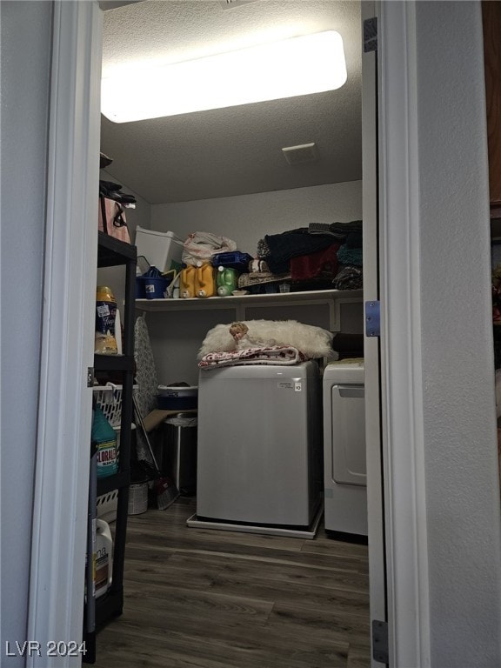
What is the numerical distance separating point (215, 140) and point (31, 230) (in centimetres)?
189

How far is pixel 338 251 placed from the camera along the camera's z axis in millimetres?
2908

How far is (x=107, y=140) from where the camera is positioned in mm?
2775

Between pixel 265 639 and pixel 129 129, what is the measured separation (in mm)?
2666

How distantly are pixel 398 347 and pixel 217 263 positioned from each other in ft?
8.14

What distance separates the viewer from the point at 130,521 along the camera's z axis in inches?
104

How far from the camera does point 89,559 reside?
1340 mm

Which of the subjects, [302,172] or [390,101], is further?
[302,172]

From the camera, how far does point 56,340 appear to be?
3.68ft

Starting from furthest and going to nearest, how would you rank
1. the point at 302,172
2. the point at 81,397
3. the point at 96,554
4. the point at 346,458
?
1. the point at 302,172
2. the point at 346,458
3. the point at 96,554
4. the point at 81,397

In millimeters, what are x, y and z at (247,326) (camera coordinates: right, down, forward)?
(-20, -47, 2787)

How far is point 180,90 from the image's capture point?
2.18 m

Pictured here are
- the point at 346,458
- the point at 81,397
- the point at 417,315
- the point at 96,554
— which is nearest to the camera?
the point at 417,315

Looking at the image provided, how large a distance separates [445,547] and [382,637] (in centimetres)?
31

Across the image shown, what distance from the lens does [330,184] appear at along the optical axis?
137 inches

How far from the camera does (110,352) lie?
1.54 meters

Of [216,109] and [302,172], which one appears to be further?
[302,172]

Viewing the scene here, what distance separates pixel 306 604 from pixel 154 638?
0.59 meters

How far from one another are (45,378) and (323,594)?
1417mm

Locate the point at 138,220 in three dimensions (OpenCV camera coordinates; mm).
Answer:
(-960, -975, 3732)

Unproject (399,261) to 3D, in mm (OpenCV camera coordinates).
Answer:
(323, -157, 942)

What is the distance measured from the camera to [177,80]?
7.04ft

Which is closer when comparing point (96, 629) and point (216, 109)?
point (96, 629)
